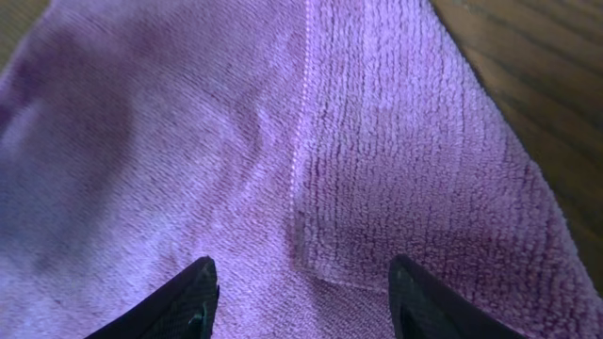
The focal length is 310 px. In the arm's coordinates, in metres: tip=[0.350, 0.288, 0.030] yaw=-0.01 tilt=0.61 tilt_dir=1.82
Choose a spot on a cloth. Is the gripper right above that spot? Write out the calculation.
Cloth: pixel (273, 136)
Spot straight below the gripper: (313, 263)
Gap right in the image ~ -0.019 m
Gap up in the image ~ 0.057 m
Image right, in the arm's axes = (cos(yaw), sin(yaw)) = (cos(-0.01), sin(-0.01)) = (1.000, -0.010)
Image up, in the arm's axes = (-sin(yaw), cos(yaw)) = (0.010, 1.000)
Move = gap right * image right + gap up * image up = -0.019 * (1.000, -0.010) + 0.057 * (0.010, 1.000) = (-0.018, 0.057) m
New position = tip + move = (0.350, 0.288) + (-0.018, 0.057) = (0.332, 0.345) m
Distance to move = sqrt((-0.018)**2 + 0.057**2) = 0.060 m
Lined up (within 0.02 m)? 0.060 >= 0.02, so no
